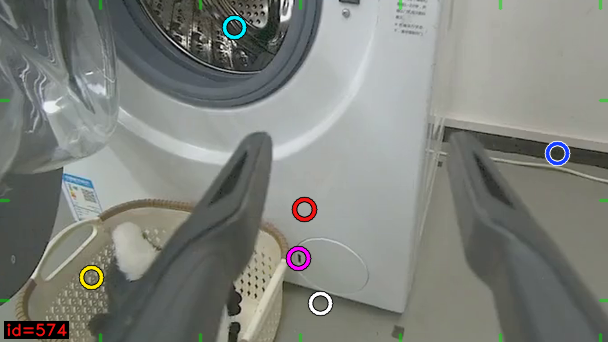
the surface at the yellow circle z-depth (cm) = 66.8
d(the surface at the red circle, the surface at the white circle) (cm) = 19.5
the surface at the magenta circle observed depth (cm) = 66.8
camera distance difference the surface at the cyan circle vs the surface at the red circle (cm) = 24.7
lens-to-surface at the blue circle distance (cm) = 96.0
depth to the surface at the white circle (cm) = 71.9
